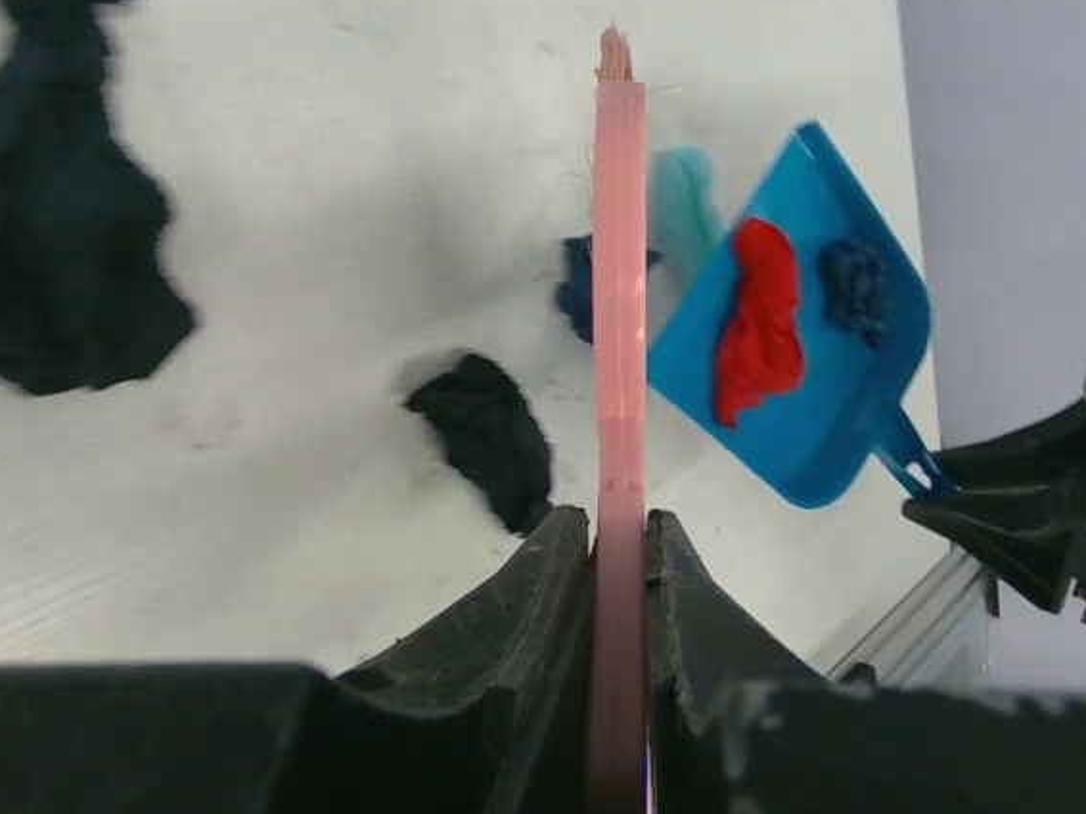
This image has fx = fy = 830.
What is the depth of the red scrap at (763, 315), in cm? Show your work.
Physical size ≈ 6.8 cm
Opposite edges: (759, 404), (768, 223)
Size in the image = √((768 − 759)² + (404 − 223)²) = 181 px
Distance from the camera = focal length × physical size ÷ size in the image = 830 × 6.8 ÷ 181 = 31.2 cm
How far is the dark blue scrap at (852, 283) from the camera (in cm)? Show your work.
Physical size ≈ 4.0 cm
Opposite edges: (850, 239), (856, 331)
Size in the image = √((856 − 850)² + (331 − 239)²) = 92 px
Distance from the camera = focal length × physical size ÷ size in the image = 830 × 4.0 ÷ 92 = 36.1 cm
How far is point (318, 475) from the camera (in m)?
0.309
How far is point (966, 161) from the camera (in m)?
0.616
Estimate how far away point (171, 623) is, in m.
0.277
